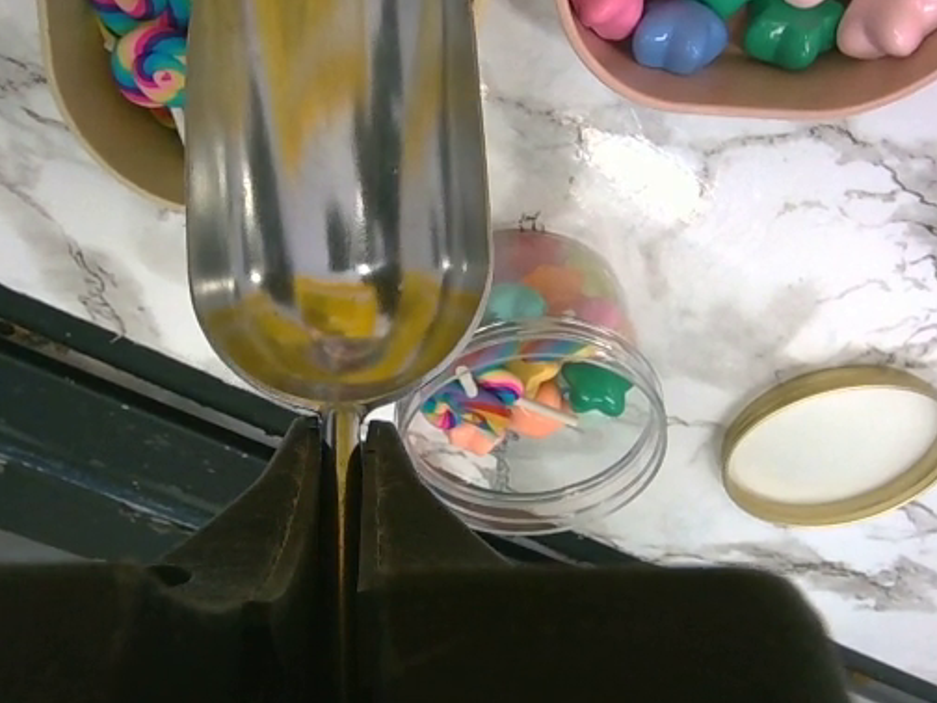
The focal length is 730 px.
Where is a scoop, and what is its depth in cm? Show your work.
Location: (341, 240)
Edge pixels: (199, 322), (478, 313)
Size in the image = sqrt((478 - 199)^2 + (322 - 313)^2) = 279 px
True size ≈ 5.3 cm
Distance from the camera = focal length * true size / size in the image = 730 * 5.3 / 279 = 13.9 cm
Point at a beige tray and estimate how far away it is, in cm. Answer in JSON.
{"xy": [121, 134], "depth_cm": 20.2}
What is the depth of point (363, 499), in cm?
9.9
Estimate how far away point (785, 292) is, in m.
0.253
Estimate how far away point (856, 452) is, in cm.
29.9
